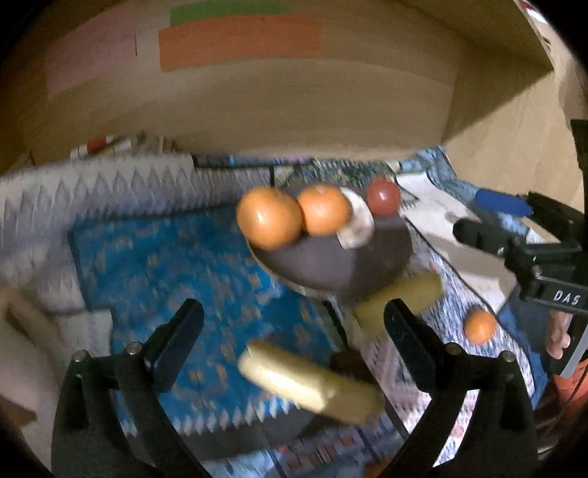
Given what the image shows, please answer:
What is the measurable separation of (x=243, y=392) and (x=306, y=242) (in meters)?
0.169

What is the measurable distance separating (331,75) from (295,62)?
0.056 meters

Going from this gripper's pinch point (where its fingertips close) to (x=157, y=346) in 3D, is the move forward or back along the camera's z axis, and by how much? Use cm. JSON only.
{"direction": "back", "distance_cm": 6.6}

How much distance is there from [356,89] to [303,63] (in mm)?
93

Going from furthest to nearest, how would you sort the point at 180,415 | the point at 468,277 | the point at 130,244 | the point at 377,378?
the point at 468,277 > the point at 130,244 > the point at 377,378 > the point at 180,415

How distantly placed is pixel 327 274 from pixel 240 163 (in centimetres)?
17.7

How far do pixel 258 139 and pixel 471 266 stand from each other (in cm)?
34.4

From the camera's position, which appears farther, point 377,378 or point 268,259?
point 268,259

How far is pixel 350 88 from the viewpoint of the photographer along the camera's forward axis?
27.4 centimetres

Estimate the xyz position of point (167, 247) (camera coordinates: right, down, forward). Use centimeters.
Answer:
(-13.3, 1.0, 21.2)

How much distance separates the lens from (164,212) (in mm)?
185

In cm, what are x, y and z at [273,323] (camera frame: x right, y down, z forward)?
(-1.8, 7.6, 19.1)

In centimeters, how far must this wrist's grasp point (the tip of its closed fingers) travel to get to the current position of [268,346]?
5.0

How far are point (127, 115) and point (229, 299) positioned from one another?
260mm

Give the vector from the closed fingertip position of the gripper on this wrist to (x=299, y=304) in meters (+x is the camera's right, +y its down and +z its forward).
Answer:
(0.006, 0.027, 0.074)

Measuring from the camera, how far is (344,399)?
0.118m

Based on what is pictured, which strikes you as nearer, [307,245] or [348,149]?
[307,245]

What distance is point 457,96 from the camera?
30.1cm

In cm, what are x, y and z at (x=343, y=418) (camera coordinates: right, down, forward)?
(3.3, 12.1, 11.3)

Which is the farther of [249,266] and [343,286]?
[249,266]

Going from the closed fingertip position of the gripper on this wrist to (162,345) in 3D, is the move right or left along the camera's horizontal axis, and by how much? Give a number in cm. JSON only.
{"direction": "left", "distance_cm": 4.7}

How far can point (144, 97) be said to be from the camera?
7.59 inches

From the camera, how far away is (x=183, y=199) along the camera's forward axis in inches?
7.94

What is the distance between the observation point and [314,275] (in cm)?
22.0

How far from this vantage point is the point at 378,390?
0.400 feet

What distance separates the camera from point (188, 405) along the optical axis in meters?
0.127

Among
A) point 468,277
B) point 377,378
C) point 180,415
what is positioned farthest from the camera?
point 468,277
